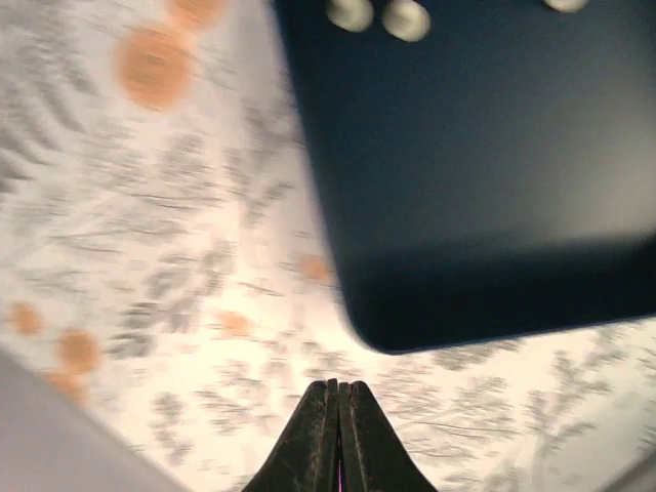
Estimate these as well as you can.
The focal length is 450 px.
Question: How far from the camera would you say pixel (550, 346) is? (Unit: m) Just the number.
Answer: 0.226

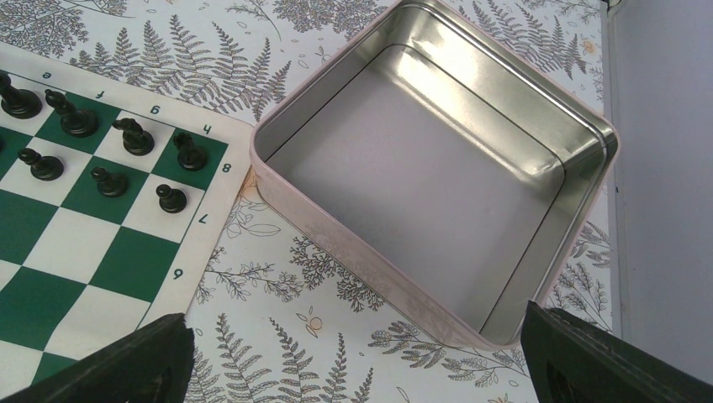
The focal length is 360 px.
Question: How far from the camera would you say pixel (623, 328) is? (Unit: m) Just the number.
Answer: 0.287

